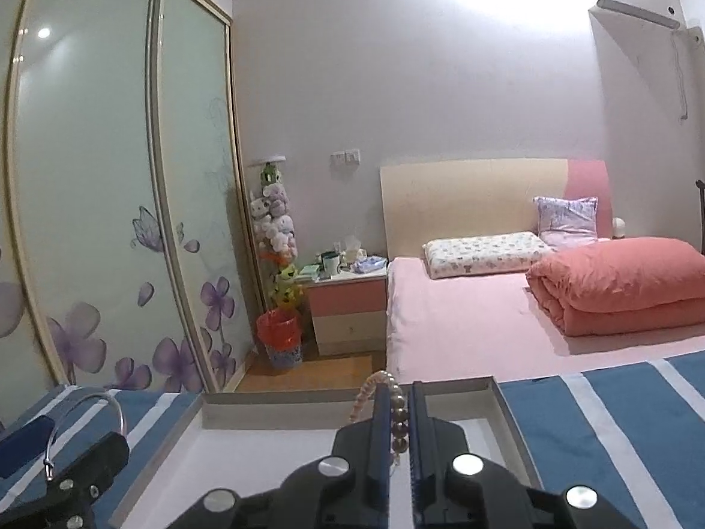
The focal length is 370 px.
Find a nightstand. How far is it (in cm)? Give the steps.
Pixel: (348, 306)
Endpoints: (345, 271), (353, 352)
Size in pixels = sqrt((353 - 345)**2 + (352 - 271)**2) = 81 px
True size ~ 46.3 cm
Distance = focal length * true size / size in pixels = 370 * 46.3 / 81 = 211.5 cm
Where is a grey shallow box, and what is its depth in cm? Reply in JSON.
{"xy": [242, 442], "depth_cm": 33.5}
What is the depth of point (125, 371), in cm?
103.4
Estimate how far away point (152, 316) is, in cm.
123.6
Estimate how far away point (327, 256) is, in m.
2.102
